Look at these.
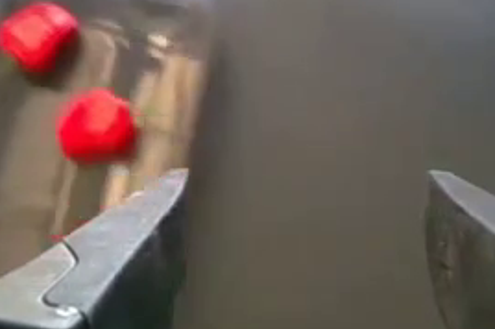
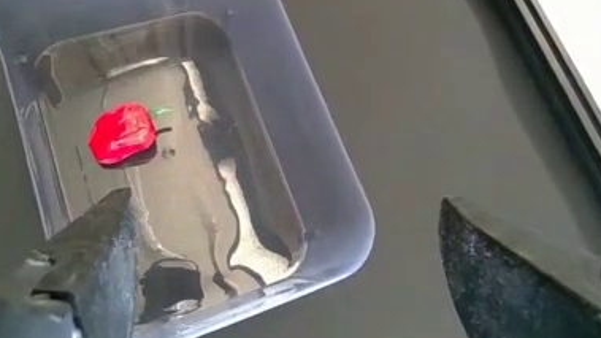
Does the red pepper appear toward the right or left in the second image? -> left
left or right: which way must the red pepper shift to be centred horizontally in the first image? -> right
